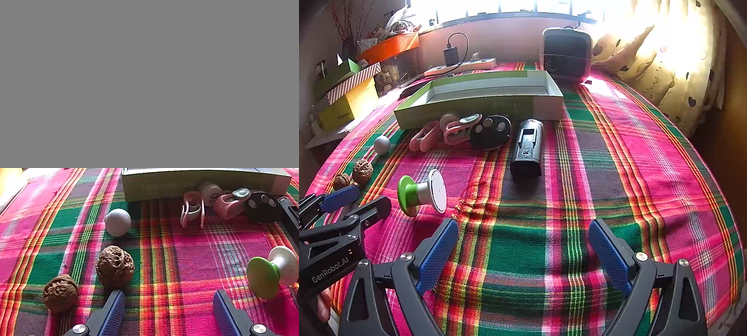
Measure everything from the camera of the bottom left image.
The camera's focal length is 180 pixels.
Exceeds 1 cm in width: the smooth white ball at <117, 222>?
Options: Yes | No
Yes
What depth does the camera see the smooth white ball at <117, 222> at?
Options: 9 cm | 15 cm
15 cm
